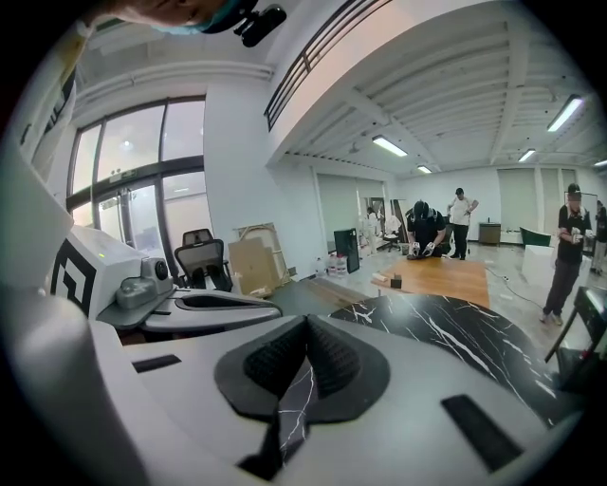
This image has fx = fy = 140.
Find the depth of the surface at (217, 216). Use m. 2.447 metres
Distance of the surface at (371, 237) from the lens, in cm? 469.2 centimetres
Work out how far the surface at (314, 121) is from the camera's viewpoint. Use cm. 153.4 centimetres
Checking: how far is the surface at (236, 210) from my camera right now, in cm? 259.9 centimetres
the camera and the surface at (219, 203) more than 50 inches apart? Yes
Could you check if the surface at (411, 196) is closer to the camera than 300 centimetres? No
